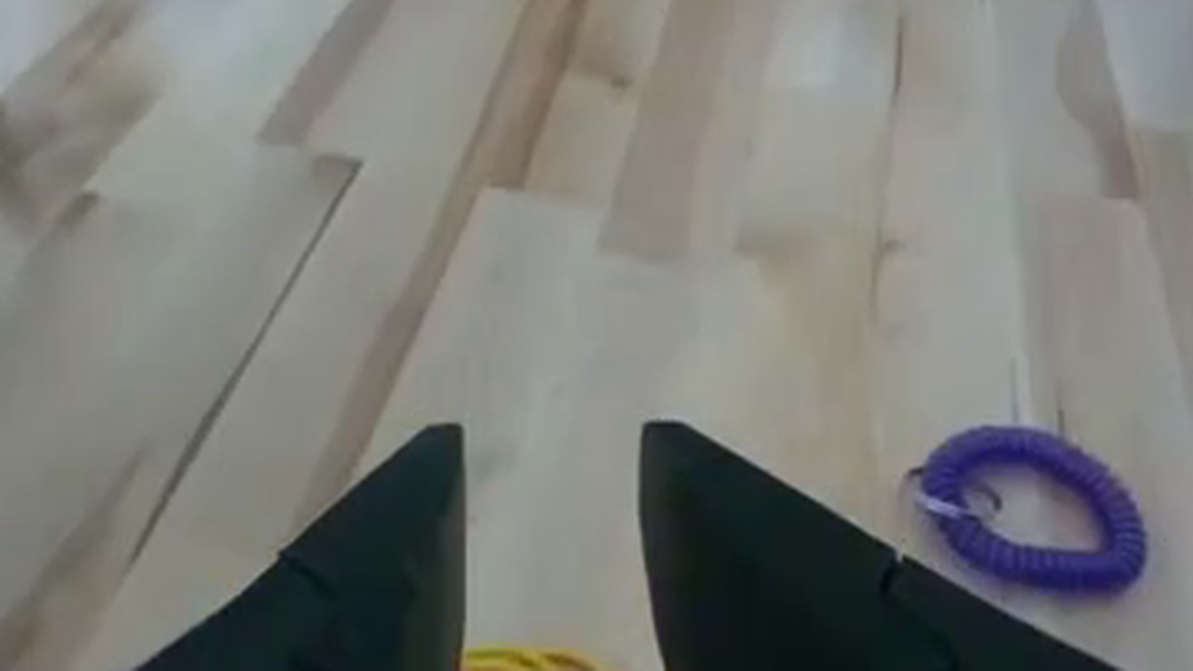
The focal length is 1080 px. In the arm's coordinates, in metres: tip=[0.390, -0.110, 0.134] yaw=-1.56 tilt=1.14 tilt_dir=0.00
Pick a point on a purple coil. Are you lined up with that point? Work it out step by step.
Purple coil: at (1088, 573)
Where the gripper would land if lowered vertically: below the image
Gap right in the image ≈ 0.147 m
Gap up in the image ≈ 0.069 m
Image right, in the arm's axes = (cos(yaw), sin(yaw)) = (cos(-1.56), sin(-1.56)) = (0.011, -1.000)
Image up, in the arm's axes = (-sin(yaw), cos(yaw)) = (1.000, 0.011)
Move = gap right × image right + gap up × image up = 0.147 × (0.011, -1.000) + 0.069 × (1.000, 0.011) = (0.071, -0.146) m
New position = tip + move = (0.390, -0.110) + (0.071, -0.146) = (0.461, -0.256) m
Distance to move = √(0.071² + (-0.146)²) = 0.162 m
Lined up (within 0.02 m)? 0.162 ≥ 0.02, so no
